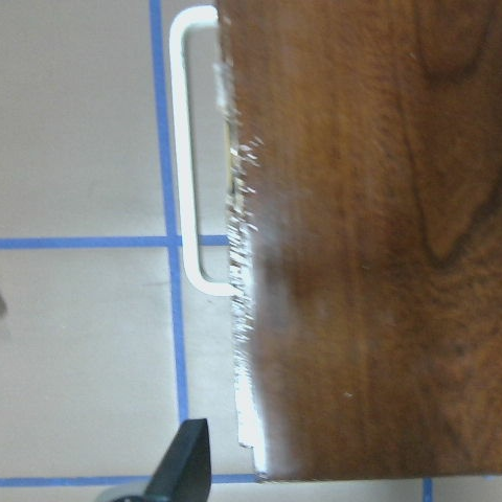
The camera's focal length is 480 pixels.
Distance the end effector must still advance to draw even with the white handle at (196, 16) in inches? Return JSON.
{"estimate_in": 5.4}
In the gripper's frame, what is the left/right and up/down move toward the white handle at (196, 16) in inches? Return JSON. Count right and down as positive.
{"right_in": -3.2, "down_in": -7.0}
